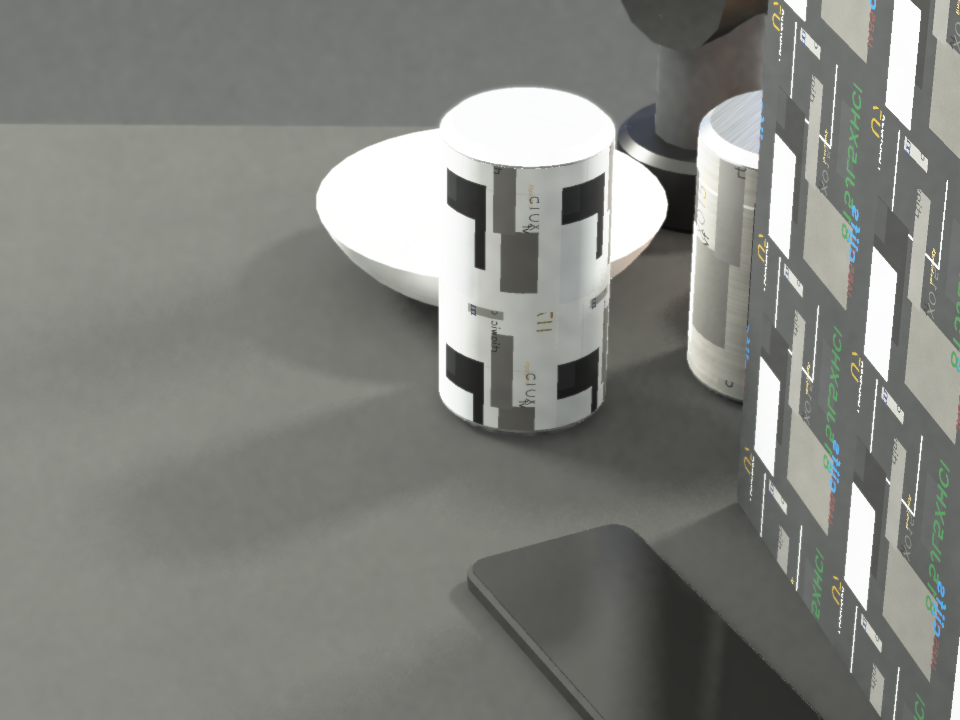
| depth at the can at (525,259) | 1067mm |
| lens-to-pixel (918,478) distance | 893mm |
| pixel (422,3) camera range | 3279mm |
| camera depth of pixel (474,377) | 1099mm |
